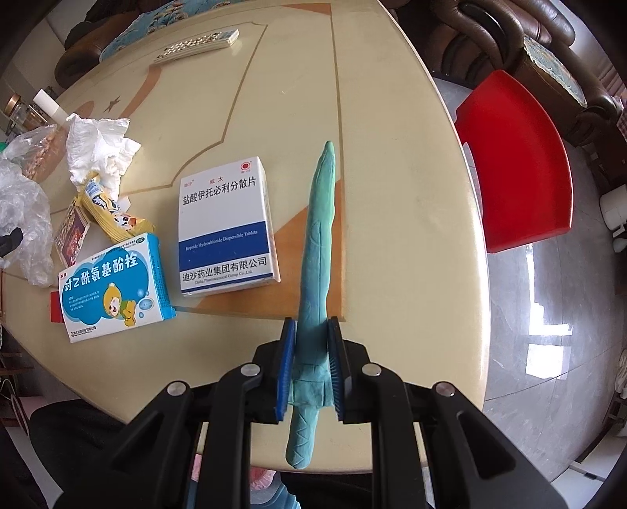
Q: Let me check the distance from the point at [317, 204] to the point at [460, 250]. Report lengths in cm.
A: 11.1 centimetres
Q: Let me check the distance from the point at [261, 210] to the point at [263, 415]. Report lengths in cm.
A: 11.1 centimetres
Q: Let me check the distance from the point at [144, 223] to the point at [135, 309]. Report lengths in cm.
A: 6.5 centimetres
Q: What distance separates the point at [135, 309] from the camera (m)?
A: 0.129 metres
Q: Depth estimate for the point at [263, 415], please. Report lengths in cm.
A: 6.2 centimetres
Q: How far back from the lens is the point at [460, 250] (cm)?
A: 15.3 centimetres
